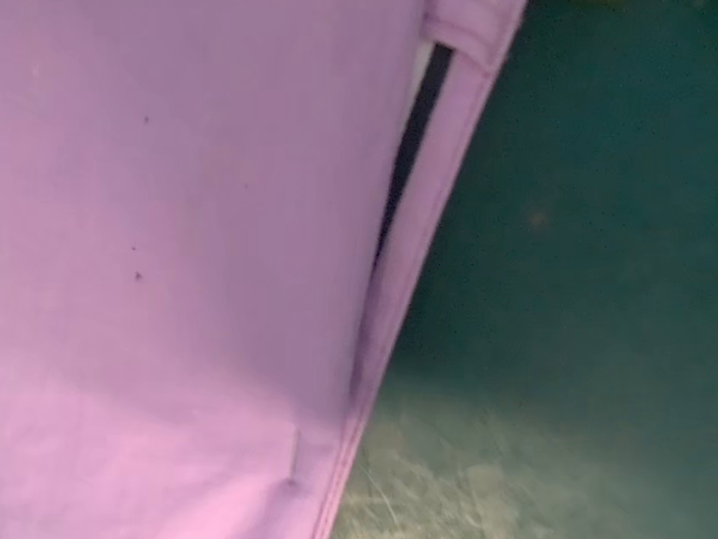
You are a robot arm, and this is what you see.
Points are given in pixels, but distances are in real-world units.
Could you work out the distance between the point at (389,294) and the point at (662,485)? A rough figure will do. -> That's roughly 3 in.
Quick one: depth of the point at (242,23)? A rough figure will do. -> I'd estimate 5 in.
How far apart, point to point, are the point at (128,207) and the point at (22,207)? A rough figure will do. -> My estimate is 1 in.
